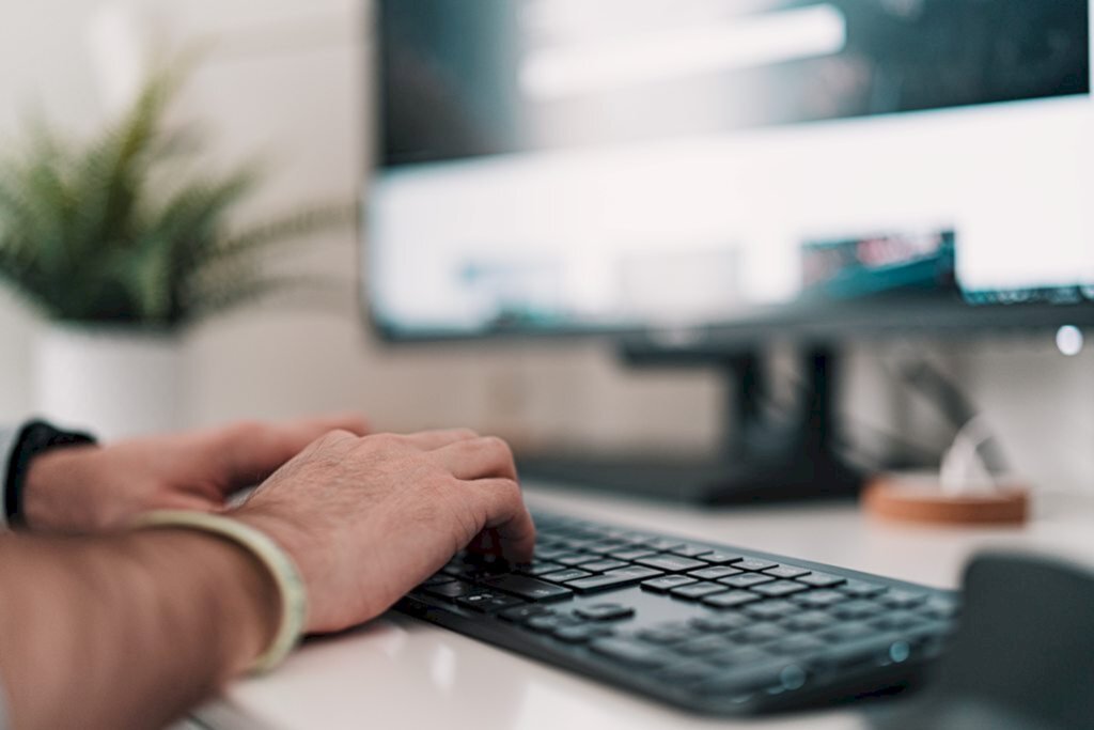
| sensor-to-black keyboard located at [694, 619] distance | 678 millimeters |
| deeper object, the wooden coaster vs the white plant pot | The white plant pot |
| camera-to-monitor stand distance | 1207 millimeters |
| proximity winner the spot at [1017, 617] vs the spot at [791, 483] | The spot at [1017, 617] |
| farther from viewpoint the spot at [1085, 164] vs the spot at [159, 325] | The spot at [159, 325] |
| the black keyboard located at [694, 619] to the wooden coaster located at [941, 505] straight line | 349 millimeters |
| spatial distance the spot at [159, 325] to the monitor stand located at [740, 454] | 549 millimeters |
